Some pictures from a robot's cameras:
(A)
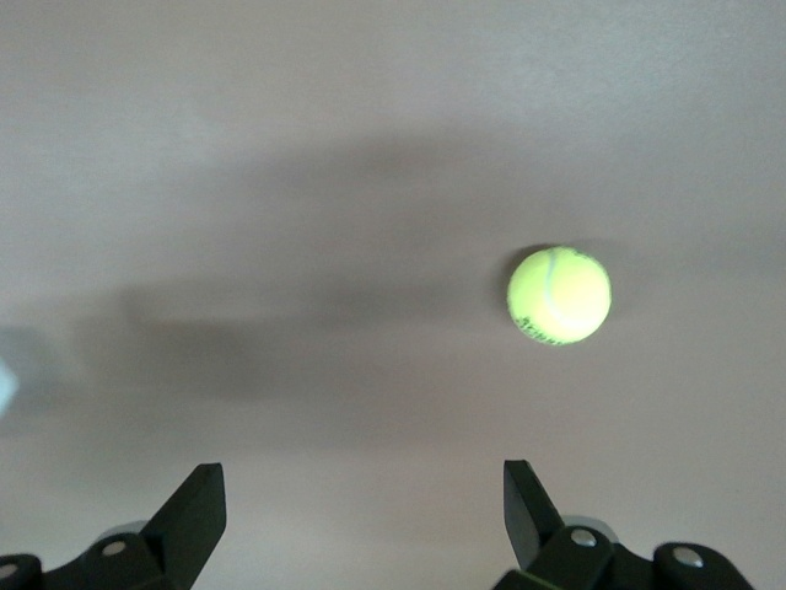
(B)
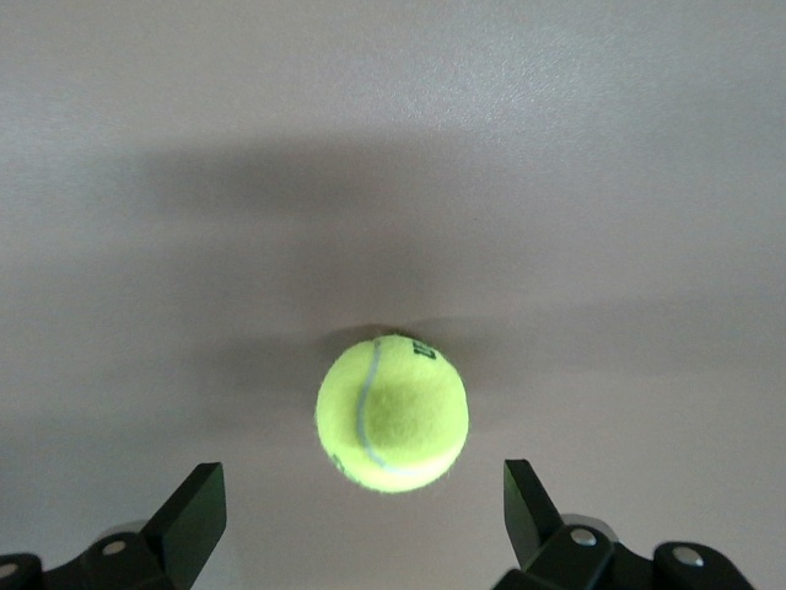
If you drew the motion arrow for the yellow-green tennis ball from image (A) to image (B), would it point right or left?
Left

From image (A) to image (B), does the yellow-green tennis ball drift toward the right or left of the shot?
Left

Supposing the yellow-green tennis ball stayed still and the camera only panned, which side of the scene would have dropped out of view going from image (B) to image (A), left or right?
Right

